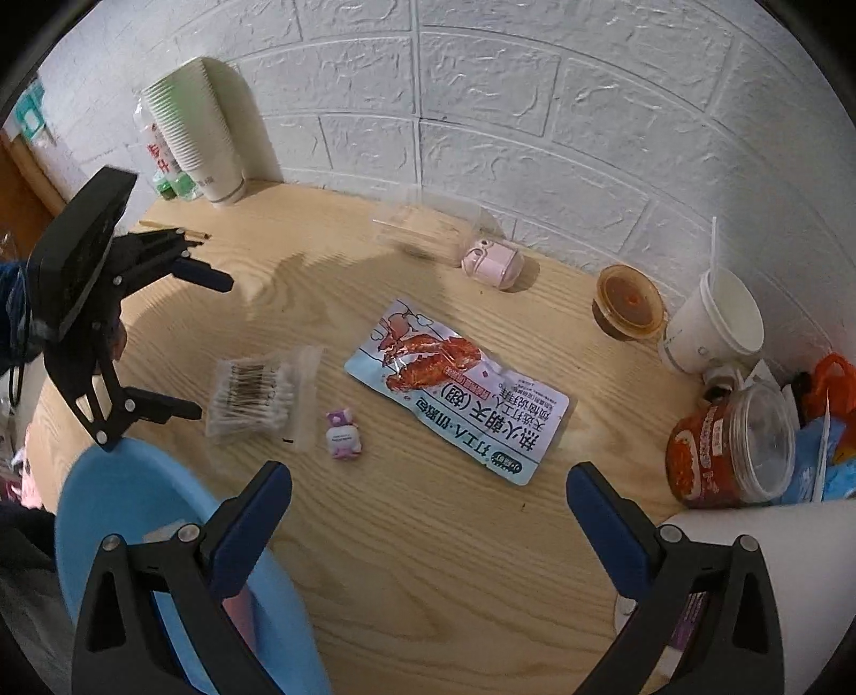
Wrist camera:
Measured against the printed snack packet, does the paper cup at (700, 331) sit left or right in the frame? right
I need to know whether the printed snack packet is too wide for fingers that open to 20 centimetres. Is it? no
